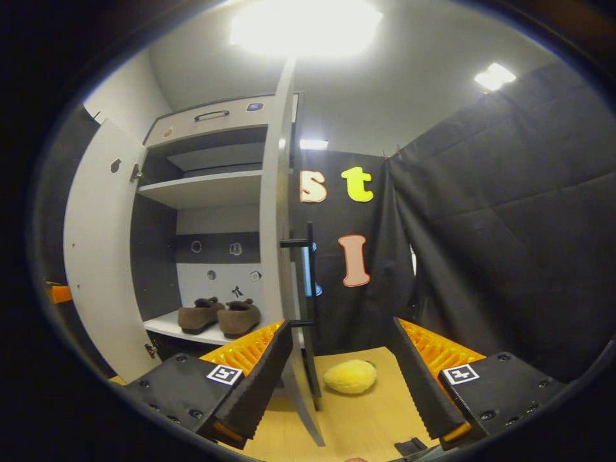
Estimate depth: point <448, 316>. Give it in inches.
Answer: 29.2 in
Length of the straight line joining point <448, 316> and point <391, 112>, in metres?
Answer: 1.730 m
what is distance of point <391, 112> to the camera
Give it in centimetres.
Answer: 136.1 cm
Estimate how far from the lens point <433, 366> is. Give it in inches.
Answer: 2.6 in
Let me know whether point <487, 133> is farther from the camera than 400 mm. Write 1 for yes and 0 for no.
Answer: 1
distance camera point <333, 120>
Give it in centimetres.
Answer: 138.1 cm
